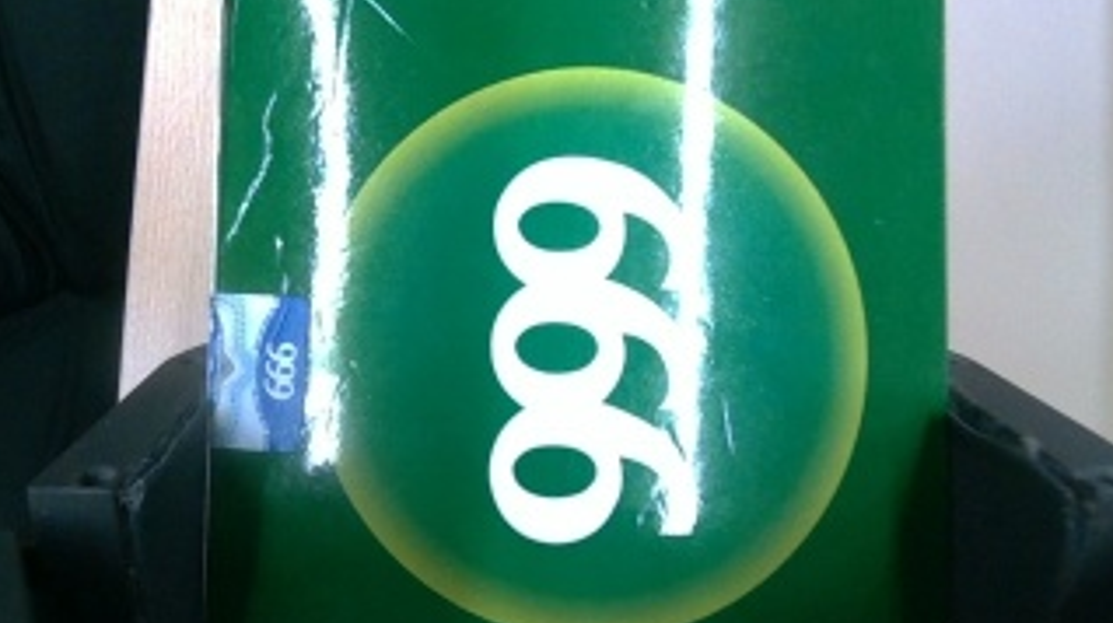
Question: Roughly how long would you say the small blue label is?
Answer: 1.5 cm

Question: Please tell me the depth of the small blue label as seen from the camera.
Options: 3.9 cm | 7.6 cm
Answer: 7.6 cm

